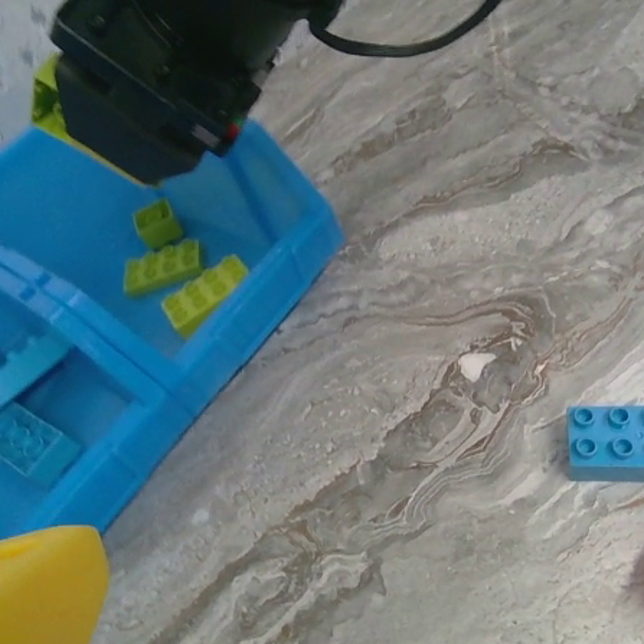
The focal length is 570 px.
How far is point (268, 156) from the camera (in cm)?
33.9
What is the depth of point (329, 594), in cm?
27.7
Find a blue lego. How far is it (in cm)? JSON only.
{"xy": [620, 443], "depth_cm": 26.3}
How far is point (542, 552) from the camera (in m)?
0.263
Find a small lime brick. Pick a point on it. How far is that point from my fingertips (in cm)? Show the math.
Where the fingertips would meet: at (383, 559), depth ≈ 9.3 cm
Small lime brick: at (159, 229), depth ≈ 45.6 cm
Ahead = object depth − fingertip depth = 45.6 − 9.3 = 36.3 cm
Right of the fingertips ≈ -17.7 cm
Down from the fingertips ≈ -13.0 cm
Straight-line distance = √(ahead² + right² + down²) = √(36.3² + (-17.7)² + (-13.0)²) = 42.4 cm
